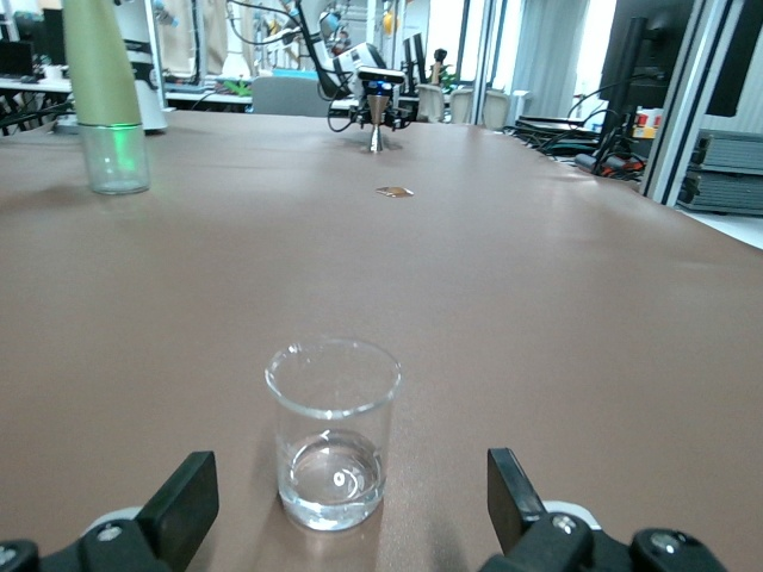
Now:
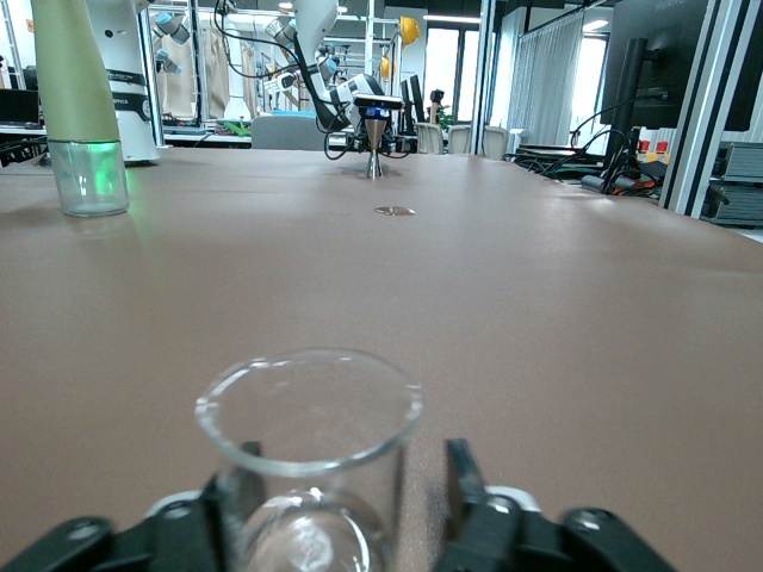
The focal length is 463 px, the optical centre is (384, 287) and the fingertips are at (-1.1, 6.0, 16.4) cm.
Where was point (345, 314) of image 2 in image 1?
[351, 295]
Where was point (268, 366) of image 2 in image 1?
[302, 350]
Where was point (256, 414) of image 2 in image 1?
[295, 379]
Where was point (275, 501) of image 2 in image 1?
[309, 434]
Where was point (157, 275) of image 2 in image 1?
[189, 257]
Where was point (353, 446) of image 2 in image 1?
[359, 401]
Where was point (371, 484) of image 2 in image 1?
[374, 429]
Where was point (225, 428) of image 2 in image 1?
[279, 388]
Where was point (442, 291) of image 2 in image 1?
[436, 276]
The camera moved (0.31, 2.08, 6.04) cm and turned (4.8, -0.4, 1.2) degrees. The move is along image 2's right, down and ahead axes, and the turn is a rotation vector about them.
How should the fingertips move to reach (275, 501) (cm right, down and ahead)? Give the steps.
Match in image 1: (309, 434)
Lens distortion: small
Without the rotation = (309, 434) rotated by (-4.8, 0.4, -1.2) degrees = (314, 479)
Shift in x = 314 - 275 = 39 px
Pixels from centre = 314 - 384 = -70 px
Depth = (focal length * move right - pixels from centre * move ahead) / shift = (463 * 0.31 - (-70) * 6.04) / 39 = (143.53 - (-422.8)) / 39 = 566.33 / 39 = 14.5 cm
Right of the camera = (x - centre x) * depth / focal length = (275 - 384) * 14.5 / 463 = -3.4 cm
Down from the camera = (y - centre y) * depth / focal length = (501 - 287) * 14.5 / 463 = 6.7 cm
From the fingertips = (right, down, depth) - fingertips = (-3.4, 6.7, 14.5) - (-1.1, 6.0, 16.4) = (-2.3, 0.7, -1.9) cm
If I closed now, would that point be between the fingertips? maybe
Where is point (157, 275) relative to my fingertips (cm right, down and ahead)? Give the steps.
Match in image 1: (189, 257)
Lens distortion: small
Without the rotation = (189, 257) rotated by (-4.8, 0.4, -1.2) degrees = (193, 300)
Shift in x = 193 - 157 = 36 px
Pixels from centre = 193 - 384 = -191 px
Depth = (focal length * move right - pixels from centre * move ahead) / shift = (463 * 0.31 - (-191) * 6.04) / 36 = (143.53 - (-1153.64)) / 36 = 1297.17 / 36 = 36.0 cm
Right of the camera ≈ -17.8 cm
Down from the camera ≈ -0.9 cm
From the fingertips = (right, down, depth) - fingertips = (-17.8, -0.9, 36.0) - (-1.1, 6.0, 16.4) = (-16.7, -6.9, 19.6) cm
If I closed now, would that point be between the fingertips? no
